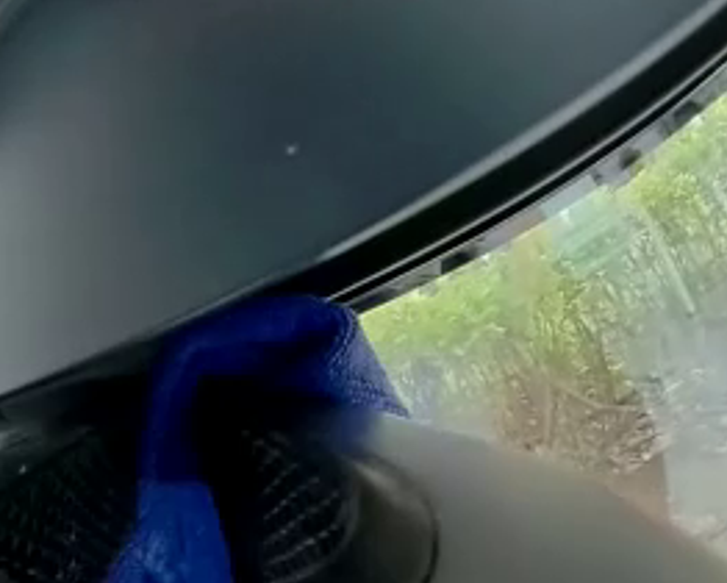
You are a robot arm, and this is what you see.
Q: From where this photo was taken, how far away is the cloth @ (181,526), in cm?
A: The camera is 10.1 centimetres from the cloth @ (181,526).
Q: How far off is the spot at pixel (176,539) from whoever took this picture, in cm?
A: 10.0 centimetres or so.
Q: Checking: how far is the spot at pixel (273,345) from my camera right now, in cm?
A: Approximately 10.1 centimetres.
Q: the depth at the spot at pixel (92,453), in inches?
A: Roughly 3.0 inches.
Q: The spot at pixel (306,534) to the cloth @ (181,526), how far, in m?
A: Just about 0.040 metres.
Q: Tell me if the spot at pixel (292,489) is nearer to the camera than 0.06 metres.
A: no
